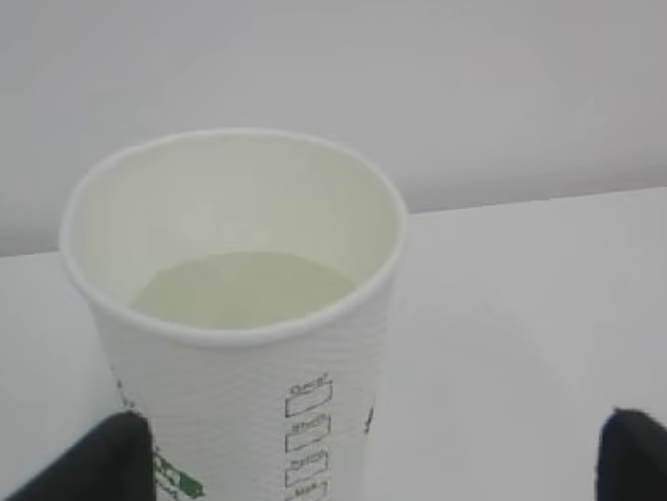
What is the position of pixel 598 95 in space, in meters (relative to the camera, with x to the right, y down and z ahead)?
(0.135, -0.078, 0.422)

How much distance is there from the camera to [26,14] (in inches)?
13.68

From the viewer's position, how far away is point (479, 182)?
443 mm

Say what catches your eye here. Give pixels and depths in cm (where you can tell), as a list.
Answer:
- paper cup (236,359): 16.9 cm
- water (243,291)

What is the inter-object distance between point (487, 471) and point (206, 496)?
0.112m

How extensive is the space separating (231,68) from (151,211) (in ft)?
0.535

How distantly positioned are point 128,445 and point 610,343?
10.44 inches

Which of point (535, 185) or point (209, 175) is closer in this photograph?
point (209, 175)

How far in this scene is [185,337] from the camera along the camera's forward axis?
165 mm

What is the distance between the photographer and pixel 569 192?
45.8 cm

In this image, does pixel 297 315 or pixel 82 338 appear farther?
pixel 82 338

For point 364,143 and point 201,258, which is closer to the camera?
point 201,258

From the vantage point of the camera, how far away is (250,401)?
18.0 centimetres

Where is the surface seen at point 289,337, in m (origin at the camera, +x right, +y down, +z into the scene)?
(-0.009, 0.018, 0.169)

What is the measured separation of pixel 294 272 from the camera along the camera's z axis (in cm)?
24.1

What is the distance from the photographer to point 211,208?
0.241m

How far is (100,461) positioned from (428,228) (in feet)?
1.038

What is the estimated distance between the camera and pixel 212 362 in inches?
6.69
